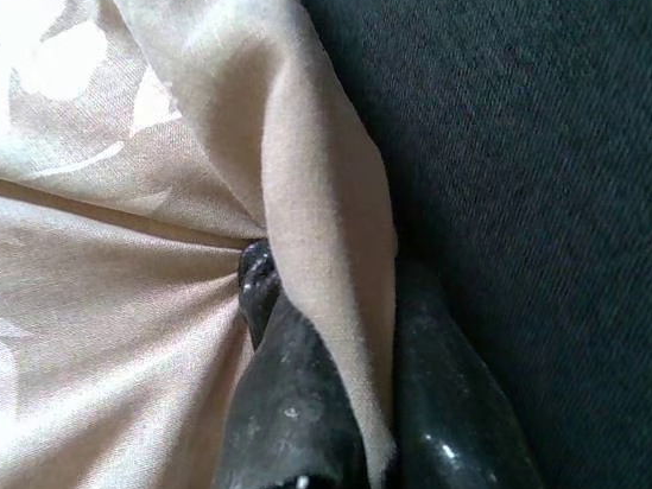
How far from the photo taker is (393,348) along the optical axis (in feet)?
0.200

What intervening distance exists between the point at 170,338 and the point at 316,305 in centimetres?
5.2

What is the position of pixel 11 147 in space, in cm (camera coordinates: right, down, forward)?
(-6.9, -2.1, 10.2)

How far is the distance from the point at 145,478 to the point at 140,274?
0.132 ft

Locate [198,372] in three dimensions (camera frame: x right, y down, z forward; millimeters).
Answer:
(-26, 26, 96)

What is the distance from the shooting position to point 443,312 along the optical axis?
6.5 centimetres

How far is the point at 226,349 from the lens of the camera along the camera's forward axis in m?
0.098

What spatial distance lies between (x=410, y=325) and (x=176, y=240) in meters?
0.058

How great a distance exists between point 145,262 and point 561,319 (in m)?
0.082

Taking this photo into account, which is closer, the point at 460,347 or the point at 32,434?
the point at 460,347

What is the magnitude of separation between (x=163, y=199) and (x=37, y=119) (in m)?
0.034

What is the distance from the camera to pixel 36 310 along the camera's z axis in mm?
100

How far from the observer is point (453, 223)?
3.58 inches

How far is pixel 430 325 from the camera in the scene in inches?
2.43

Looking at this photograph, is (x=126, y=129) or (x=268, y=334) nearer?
(x=268, y=334)

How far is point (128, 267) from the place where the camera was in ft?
0.329

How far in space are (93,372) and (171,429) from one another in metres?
0.021

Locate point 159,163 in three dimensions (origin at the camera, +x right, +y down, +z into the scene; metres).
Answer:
(-0.034, -0.017, 0.097)

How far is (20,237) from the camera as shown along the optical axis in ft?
0.335

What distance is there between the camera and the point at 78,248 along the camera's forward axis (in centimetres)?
10.0

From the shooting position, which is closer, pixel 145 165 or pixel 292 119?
pixel 292 119
